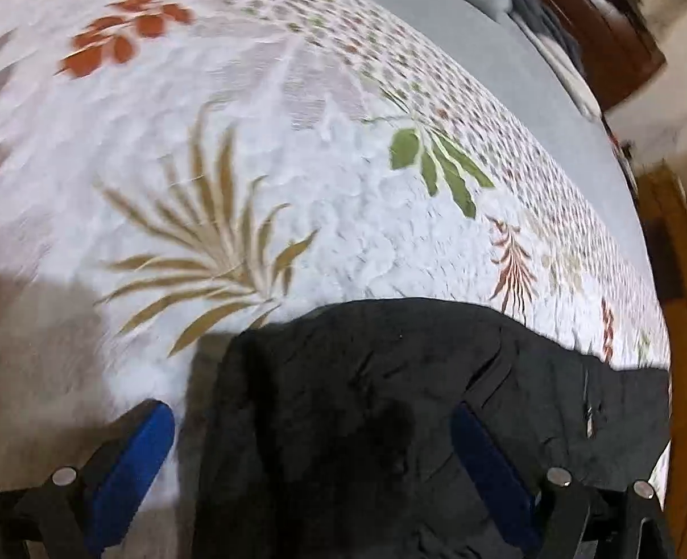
<question>Looking at this photo, is the spot at (131, 324) or the spot at (264, 15) farther from where the picture was taken?</question>
<answer>the spot at (264, 15)</answer>
<question>Looking at this photo, is the spot at (223, 79) or the spot at (189, 198) farther from where the picture was taken?</question>
<answer>the spot at (223, 79)</answer>
<question>Looking at this photo, is the spot at (454, 275) or the spot at (376, 293) farther from where the picture was taken?</question>
<answer>the spot at (454, 275)</answer>
<question>At what distance from the camera does the spot at (128, 143) appear? Report lengths in mm. A rough figure will do. Say it as you would aloud.</question>
<answer>one hundred nineteen millimetres</answer>
